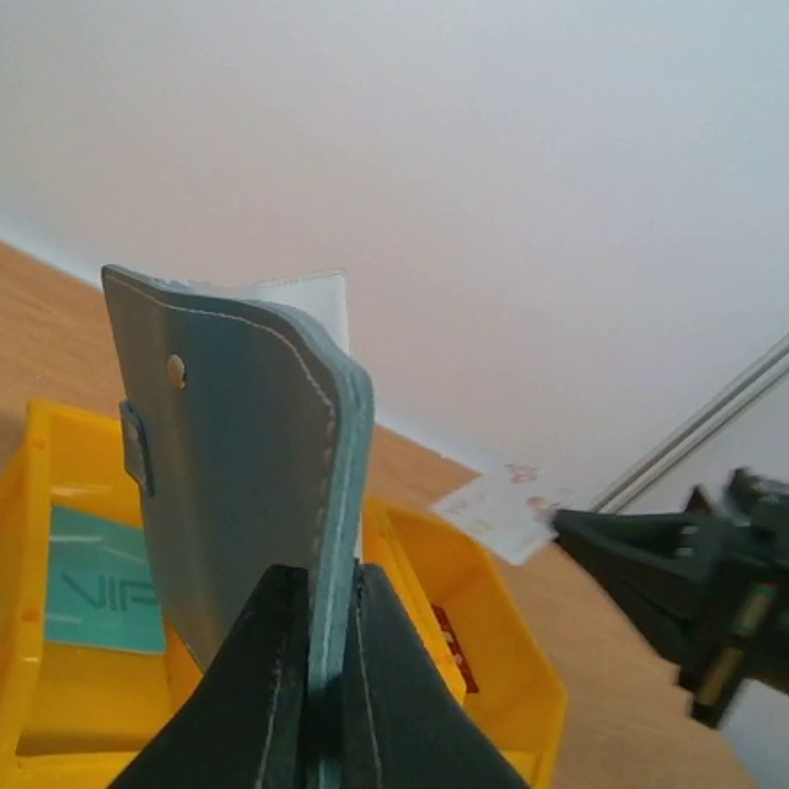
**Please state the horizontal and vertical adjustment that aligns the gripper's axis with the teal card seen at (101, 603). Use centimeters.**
The gripper should go 11.3 cm left and 19.2 cm down.

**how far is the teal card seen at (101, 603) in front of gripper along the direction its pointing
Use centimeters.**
Roughly 18.7 cm.

